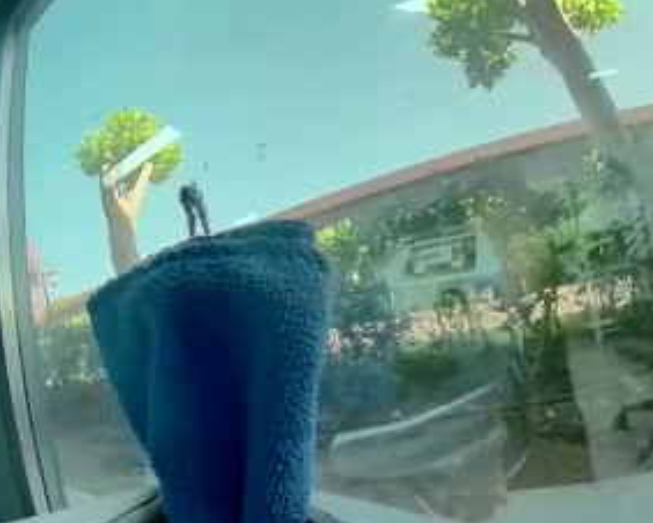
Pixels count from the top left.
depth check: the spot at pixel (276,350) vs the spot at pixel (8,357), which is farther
the spot at pixel (8,357)
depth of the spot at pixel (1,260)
7.7 inches
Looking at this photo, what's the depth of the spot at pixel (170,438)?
2.7 inches
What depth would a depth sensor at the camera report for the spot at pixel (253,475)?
2.6 inches
